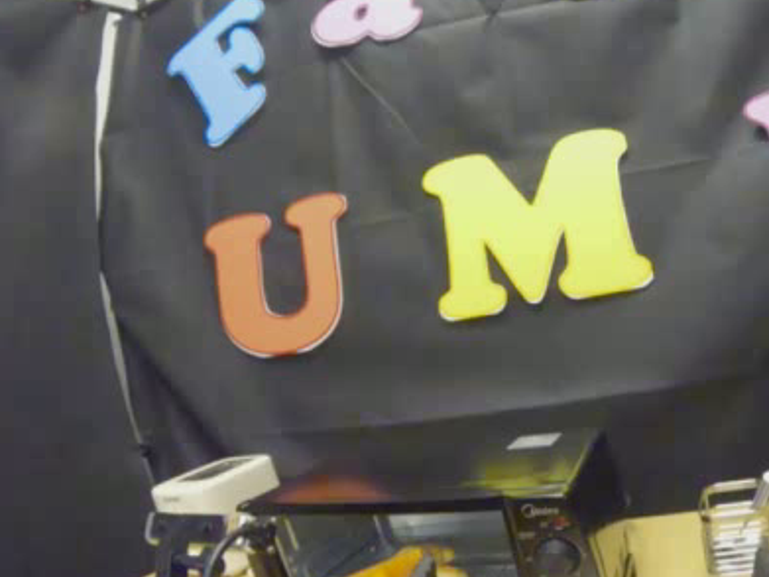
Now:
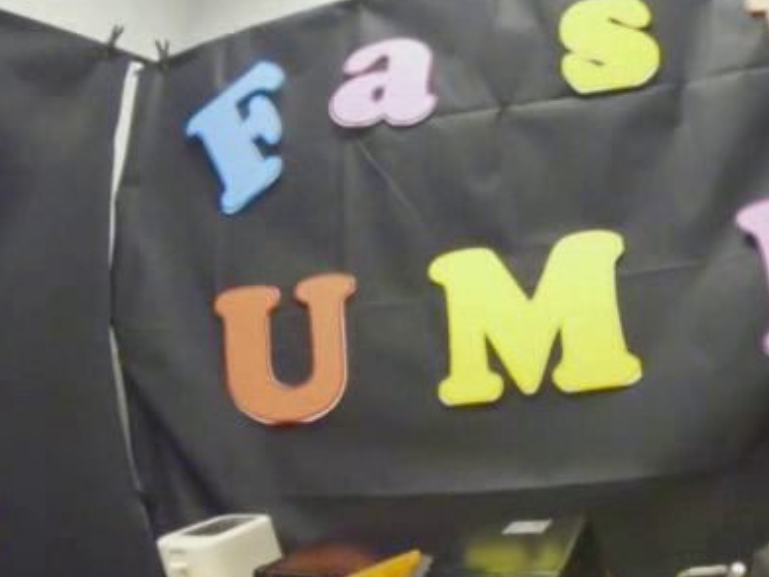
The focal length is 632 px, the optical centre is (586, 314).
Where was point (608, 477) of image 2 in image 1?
[623, 389]
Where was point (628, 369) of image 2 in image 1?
[638, 271]
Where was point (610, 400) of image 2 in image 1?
[621, 306]
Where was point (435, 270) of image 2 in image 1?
[429, 181]
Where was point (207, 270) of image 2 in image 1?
[195, 206]
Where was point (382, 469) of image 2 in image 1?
[384, 396]
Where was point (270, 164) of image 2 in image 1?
[254, 92]
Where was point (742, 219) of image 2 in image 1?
[751, 111]
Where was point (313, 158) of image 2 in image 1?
[298, 81]
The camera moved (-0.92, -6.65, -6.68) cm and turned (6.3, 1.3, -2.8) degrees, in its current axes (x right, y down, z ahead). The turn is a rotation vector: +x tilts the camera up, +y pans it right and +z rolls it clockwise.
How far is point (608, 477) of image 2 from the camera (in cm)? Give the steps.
Match in image 1: (623, 389)
Lens distortion: too large to triangulate
Depth ≈ 104.5 cm
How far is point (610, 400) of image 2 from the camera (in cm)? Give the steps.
Match in image 1: (621, 306)
Lens distortion: too large to triangulate
Depth ≈ 107.4 cm
